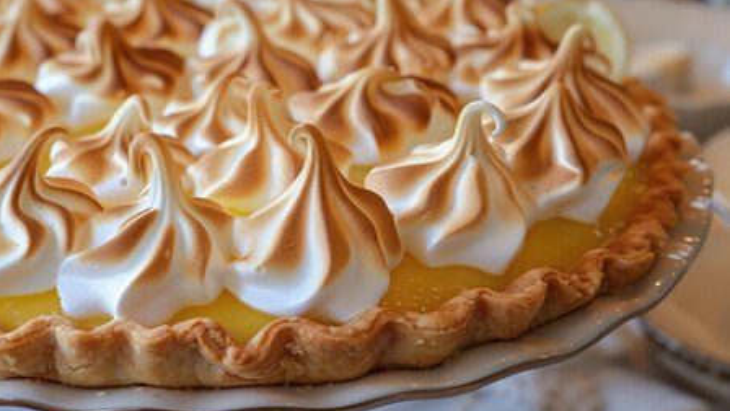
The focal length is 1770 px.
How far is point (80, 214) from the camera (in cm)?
46.0
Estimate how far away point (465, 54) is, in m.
0.58
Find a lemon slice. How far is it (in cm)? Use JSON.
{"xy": [590, 20], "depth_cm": 63.2}
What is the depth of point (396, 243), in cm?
45.4
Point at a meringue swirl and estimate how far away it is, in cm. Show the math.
Location: (315, 243)
Endpoints: (284, 315), (343, 176)
Apparent span = sqrt((343 - 284)^2 + (315 - 176)^2) = 151 px
Physical span ≈ 3.8 cm
Distance = focal length * physical span / apparent span = 1770 * 3.8 / 151 = 44.5 cm
